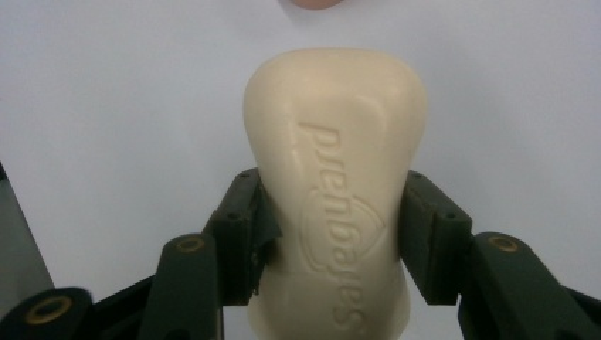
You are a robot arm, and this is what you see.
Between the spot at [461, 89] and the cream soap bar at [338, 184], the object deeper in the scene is the spot at [461, 89].
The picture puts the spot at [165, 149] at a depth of 7.3 inches.
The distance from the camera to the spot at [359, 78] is 3.1 inches.
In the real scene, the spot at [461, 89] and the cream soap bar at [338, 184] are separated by 6.2 inches, point to point.
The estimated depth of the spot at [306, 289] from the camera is 3.2 inches.
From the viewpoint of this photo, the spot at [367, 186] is 3.2 inches away.
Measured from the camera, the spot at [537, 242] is 7.3 inches away.
